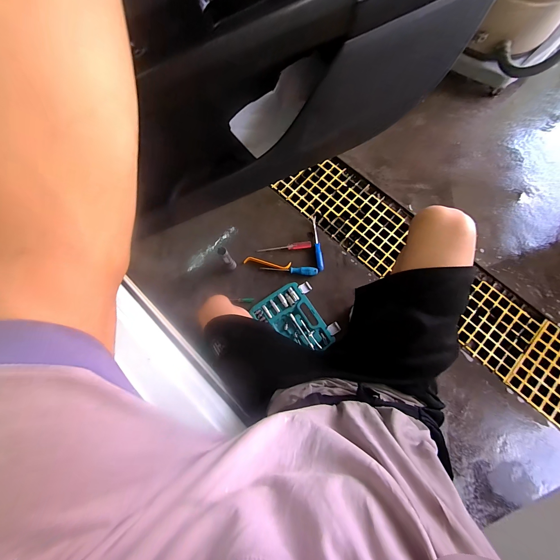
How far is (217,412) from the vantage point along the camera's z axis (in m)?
0.560

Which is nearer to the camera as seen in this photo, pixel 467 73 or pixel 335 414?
pixel 335 414

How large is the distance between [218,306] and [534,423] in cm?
103.2

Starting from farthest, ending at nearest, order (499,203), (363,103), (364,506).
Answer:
(499,203), (363,103), (364,506)

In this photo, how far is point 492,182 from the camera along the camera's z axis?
0.935 metres

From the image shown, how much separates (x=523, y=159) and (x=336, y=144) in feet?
2.987

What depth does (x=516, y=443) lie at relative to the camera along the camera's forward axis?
0.802 metres

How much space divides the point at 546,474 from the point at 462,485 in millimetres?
254

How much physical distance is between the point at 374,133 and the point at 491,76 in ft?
2.999

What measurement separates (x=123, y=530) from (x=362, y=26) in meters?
0.545

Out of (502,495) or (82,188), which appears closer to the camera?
(82,188)

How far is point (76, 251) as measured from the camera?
0.140 meters

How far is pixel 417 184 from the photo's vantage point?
1048 mm

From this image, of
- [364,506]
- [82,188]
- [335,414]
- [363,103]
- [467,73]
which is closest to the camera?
[82,188]

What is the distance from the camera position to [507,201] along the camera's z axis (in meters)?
0.928

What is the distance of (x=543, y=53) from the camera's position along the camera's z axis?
95.7 cm

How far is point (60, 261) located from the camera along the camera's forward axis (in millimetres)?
135

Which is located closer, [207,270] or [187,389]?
[187,389]

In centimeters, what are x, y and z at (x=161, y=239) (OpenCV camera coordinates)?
(-41.6, -14.1, 92.6)

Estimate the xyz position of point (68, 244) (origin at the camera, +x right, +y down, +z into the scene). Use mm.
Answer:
(-109, -18, 137)

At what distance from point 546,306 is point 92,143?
4.214 ft

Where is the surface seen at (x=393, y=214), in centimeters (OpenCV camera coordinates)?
(43.0, -24.9, 99.9)

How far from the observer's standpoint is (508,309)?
0.913m
